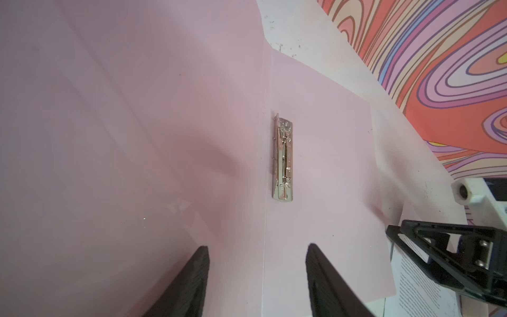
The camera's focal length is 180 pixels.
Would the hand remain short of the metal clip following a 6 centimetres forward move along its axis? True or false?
true
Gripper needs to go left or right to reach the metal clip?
The metal clip? right.
